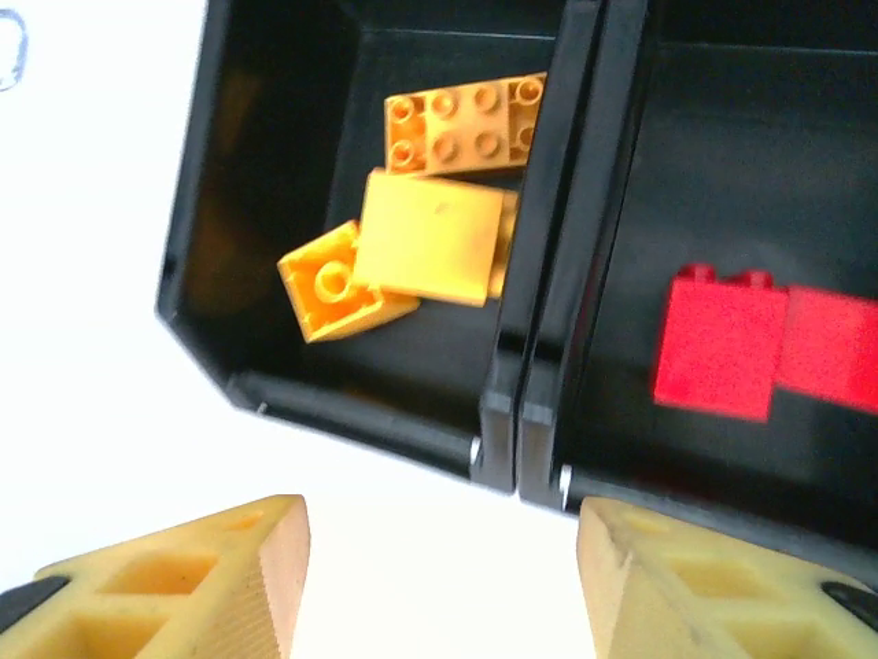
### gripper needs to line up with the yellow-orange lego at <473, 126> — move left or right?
right

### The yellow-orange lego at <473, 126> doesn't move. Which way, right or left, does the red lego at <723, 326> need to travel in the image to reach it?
left

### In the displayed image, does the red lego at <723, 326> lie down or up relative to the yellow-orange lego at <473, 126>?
down

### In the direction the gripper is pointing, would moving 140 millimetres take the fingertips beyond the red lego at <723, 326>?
yes

